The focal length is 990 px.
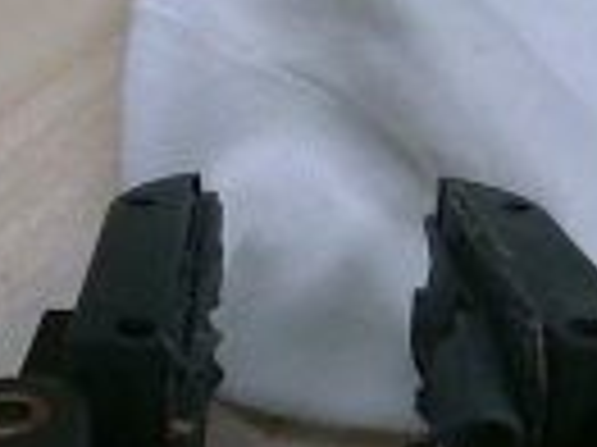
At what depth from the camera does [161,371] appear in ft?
0.231

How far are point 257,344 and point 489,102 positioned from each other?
36 mm

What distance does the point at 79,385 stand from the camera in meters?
0.070

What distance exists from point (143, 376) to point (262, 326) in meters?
0.028

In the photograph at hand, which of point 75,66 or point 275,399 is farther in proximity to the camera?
point 75,66

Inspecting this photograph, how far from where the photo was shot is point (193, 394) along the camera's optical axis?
0.077 m

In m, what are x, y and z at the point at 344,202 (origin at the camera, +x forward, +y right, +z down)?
(0.103, 0.005, -0.002)

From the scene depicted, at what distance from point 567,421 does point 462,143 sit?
41 mm

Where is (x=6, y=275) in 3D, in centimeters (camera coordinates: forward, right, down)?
(11.4, -3.4, 0.6)

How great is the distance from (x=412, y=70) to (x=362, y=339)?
3.0 cm

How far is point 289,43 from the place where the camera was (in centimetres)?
11.1

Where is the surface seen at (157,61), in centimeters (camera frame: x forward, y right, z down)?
(10.9, -1.6, -1.8)

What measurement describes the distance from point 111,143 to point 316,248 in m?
0.033

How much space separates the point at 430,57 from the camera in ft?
0.349

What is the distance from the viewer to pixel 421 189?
0.105 m

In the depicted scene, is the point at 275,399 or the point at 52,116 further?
the point at 52,116

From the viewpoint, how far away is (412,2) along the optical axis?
0.354 ft

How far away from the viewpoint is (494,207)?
0.299 feet

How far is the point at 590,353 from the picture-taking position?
0.072 meters

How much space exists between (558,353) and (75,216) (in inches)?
2.59
